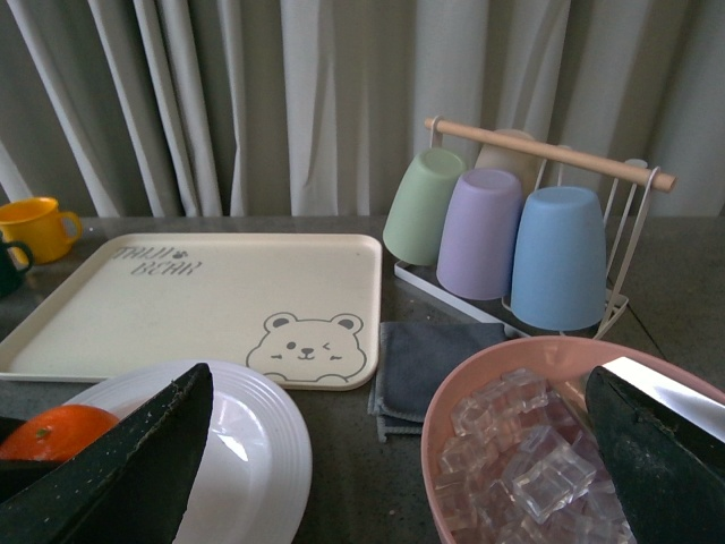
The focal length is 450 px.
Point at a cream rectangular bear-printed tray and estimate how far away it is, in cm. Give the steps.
Pixel: (280, 305)
Edges: (41, 304), (378, 313)
Apparent size = sqrt((378 - 41)^2 + (313 - 304)^2) = 337 px
Physical size: about 37.8 cm
Distance = focal length * physical size / apparent size = 450 * 37.8 / 337 = 50.5 cm
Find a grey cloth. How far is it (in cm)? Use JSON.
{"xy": [419, 351], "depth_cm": 41.8}
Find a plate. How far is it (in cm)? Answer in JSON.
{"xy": [250, 492], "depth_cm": 31.2}
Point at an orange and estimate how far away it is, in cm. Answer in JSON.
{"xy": [51, 436], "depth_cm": 25.4}
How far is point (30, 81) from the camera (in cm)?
60.9
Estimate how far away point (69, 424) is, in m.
0.262
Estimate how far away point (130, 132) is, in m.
0.623
